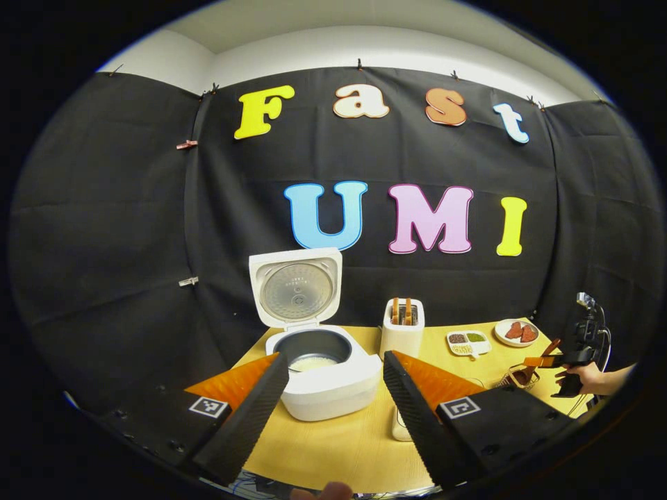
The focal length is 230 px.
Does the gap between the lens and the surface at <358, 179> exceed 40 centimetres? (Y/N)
Y

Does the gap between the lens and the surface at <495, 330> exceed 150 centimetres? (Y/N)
N

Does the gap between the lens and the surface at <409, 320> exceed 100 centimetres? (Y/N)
N

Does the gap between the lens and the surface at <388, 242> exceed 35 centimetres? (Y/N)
Y

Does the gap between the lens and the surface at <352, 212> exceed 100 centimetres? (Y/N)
N

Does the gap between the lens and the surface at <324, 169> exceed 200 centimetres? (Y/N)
N

